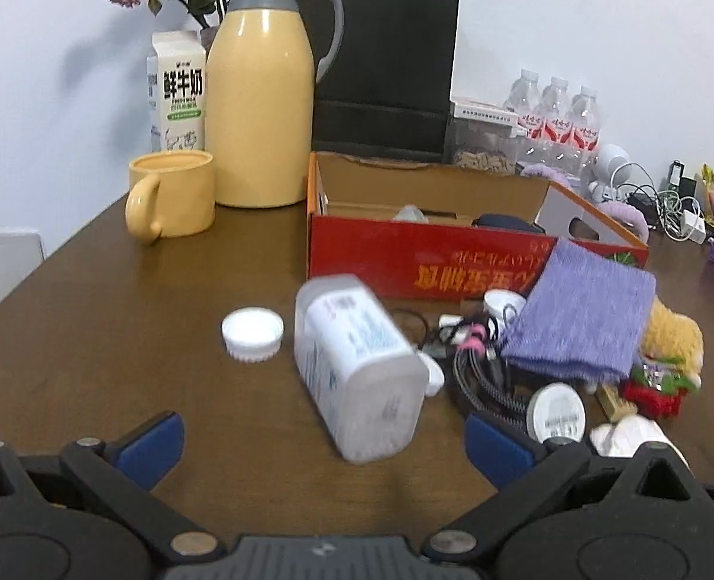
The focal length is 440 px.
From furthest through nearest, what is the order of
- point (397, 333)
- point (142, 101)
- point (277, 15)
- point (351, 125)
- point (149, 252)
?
point (142, 101)
point (351, 125)
point (277, 15)
point (149, 252)
point (397, 333)

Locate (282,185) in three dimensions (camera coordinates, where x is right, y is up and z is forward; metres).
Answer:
(-0.092, 0.130, 0.535)

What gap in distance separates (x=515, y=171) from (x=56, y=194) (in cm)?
90.3

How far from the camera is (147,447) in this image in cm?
10.6

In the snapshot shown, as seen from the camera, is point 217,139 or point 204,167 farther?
point 217,139

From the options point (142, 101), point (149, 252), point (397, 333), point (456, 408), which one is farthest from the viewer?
point (142, 101)

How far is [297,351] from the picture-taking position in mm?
261

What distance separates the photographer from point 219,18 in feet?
1.758

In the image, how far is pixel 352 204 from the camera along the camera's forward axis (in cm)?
56.0

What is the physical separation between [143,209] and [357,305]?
265mm

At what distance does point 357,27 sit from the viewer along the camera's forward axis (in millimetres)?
575

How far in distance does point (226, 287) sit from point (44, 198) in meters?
0.719

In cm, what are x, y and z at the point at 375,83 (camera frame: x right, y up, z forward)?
(3.2, 31.0, 61.2)

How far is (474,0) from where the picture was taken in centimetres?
63.5

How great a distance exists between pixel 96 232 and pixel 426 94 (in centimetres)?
49.5

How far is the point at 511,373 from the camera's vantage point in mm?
272

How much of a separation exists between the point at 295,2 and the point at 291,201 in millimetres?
262

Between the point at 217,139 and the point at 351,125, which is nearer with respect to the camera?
the point at 217,139

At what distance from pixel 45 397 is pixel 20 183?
0.811 m

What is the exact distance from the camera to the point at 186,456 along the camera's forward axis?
208mm

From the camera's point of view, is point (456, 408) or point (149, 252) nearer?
point (456, 408)

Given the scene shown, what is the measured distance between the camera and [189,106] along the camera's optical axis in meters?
0.559

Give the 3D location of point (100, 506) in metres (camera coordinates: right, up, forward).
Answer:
(-0.047, -0.040, 0.065)
